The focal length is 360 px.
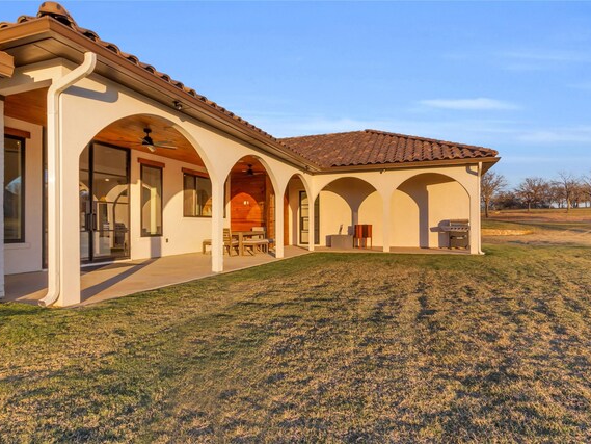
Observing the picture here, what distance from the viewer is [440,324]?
387cm

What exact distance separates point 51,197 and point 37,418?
2.90m

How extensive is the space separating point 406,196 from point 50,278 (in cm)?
1193

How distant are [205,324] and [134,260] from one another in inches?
252

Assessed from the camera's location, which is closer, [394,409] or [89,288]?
[394,409]

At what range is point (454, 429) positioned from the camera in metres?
1.94

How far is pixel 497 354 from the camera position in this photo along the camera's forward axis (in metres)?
3.03

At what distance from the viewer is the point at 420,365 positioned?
2.81 metres

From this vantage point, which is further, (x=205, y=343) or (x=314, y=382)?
(x=205, y=343)

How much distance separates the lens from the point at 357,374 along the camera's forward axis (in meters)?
2.65

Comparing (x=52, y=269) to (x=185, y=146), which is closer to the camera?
(x=52, y=269)

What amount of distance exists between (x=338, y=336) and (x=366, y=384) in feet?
3.26

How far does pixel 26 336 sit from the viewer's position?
337 cm

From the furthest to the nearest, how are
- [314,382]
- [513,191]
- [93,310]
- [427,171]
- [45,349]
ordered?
1. [513,191]
2. [427,171]
3. [93,310]
4. [45,349]
5. [314,382]

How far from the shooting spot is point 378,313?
4338mm

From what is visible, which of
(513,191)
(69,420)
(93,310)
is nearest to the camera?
(69,420)

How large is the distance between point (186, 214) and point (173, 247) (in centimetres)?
120

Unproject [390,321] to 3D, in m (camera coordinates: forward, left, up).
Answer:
(3.99, -1.06, -1.12)

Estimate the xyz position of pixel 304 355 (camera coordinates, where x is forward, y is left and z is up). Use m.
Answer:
(3.01, -0.08, -1.12)

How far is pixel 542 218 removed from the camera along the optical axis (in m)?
35.3

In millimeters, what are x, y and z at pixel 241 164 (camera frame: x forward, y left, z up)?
(12308, 1851, 1962)

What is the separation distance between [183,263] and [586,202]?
220ft

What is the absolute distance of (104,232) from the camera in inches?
348
